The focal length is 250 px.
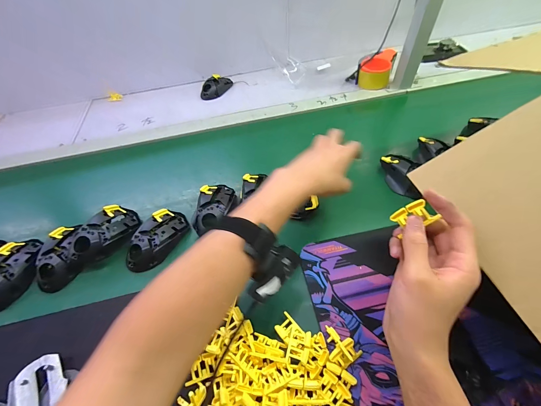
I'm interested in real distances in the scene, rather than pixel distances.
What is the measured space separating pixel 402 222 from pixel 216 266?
0.192 meters

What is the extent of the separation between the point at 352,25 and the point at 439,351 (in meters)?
0.900

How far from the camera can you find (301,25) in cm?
79.0

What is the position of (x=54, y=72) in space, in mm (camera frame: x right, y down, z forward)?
(-961, -579, 1121)

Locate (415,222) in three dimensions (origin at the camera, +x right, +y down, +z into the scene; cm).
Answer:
(14.6, 1.9, 25.3)

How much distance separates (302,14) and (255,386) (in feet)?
3.038

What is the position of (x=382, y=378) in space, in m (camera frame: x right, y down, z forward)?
(0.131, 0.206, 0.296)

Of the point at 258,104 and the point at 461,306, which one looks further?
the point at 258,104

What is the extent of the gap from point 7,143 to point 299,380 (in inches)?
42.14

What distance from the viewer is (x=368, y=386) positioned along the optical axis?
0.292 m

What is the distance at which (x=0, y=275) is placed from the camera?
0.395m

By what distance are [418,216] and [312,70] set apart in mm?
695

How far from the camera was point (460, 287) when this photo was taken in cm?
22.4

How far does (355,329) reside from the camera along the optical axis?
32.7cm

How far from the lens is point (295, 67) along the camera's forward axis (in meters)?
0.805

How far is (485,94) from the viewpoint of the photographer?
0.647 m

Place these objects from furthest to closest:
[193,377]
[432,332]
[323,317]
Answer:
1. [323,317]
2. [193,377]
3. [432,332]

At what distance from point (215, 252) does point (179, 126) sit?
0.541 meters

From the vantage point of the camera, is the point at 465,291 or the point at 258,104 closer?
the point at 465,291

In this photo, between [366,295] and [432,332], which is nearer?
[432,332]

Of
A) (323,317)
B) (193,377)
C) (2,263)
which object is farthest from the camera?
(2,263)

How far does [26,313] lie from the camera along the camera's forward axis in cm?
39.0

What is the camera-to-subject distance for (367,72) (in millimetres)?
701
